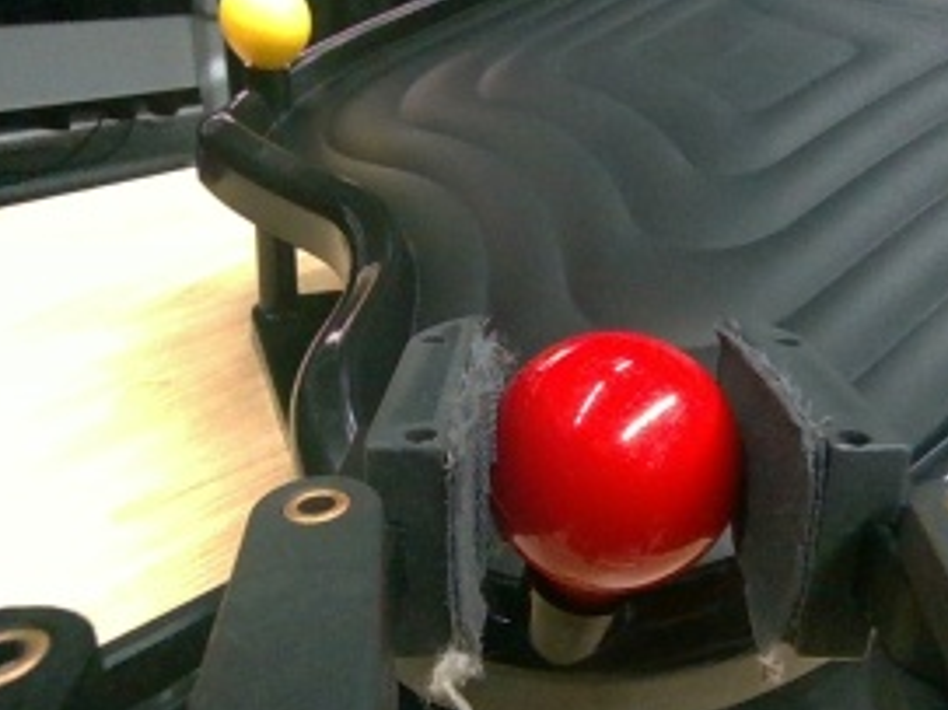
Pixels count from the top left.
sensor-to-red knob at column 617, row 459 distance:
8.2 cm
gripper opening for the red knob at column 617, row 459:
2.8 cm
